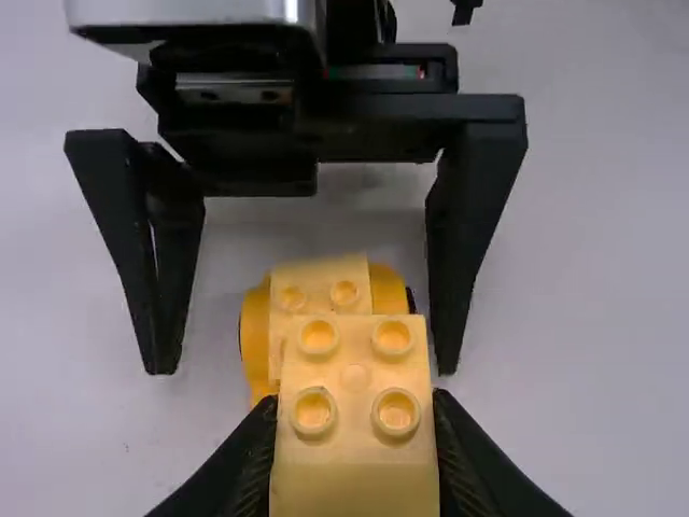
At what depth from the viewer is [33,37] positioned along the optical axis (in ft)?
1.011

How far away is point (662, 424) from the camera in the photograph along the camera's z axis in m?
0.141

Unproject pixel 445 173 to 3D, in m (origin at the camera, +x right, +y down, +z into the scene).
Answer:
(0.032, -0.031, 0.147)

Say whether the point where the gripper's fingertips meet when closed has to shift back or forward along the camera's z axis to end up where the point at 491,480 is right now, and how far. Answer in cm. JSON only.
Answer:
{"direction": "back", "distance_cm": 3.7}

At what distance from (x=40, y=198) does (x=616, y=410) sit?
10.97 inches

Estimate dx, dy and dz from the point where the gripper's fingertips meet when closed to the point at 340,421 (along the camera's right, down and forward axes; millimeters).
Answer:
(-3, -3, -12)

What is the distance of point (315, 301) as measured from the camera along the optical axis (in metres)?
0.126

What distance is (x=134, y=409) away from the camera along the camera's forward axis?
0.155m

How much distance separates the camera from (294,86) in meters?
0.120

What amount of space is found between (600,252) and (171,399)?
183mm

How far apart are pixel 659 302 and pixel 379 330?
0.444 feet

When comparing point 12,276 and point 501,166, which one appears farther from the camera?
point 12,276

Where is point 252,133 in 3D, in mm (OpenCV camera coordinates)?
(-33, -43, 138)

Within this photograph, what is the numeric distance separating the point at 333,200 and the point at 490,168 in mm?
94

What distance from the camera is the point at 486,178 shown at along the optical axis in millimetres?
125

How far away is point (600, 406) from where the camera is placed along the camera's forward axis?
145 millimetres

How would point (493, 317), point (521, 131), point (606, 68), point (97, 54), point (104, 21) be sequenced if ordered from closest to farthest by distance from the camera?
point (104, 21) → point (521, 131) → point (493, 317) → point (606, 68) → point (97, 54)

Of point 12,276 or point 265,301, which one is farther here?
point 12,276

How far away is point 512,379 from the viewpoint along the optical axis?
0.500 ft

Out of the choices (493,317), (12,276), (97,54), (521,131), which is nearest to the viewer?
(521,131)

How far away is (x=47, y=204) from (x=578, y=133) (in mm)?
278

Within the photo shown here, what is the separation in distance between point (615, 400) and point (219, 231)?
0.175 metres

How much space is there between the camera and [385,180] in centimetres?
20.9

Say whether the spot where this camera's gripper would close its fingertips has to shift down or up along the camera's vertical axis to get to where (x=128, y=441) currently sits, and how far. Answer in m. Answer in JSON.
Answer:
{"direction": "down", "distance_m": 0.030}

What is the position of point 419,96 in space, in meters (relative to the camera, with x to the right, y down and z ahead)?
(0.019, -0.049, 0.125)

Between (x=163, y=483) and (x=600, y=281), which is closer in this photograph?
(x=163, y=483)

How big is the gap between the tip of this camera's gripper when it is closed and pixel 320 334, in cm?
2.0
